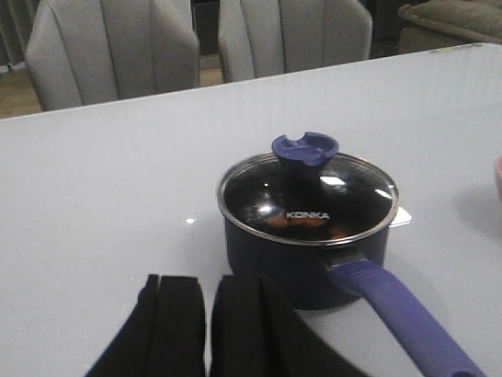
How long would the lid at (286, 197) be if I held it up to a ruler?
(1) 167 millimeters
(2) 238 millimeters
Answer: 1
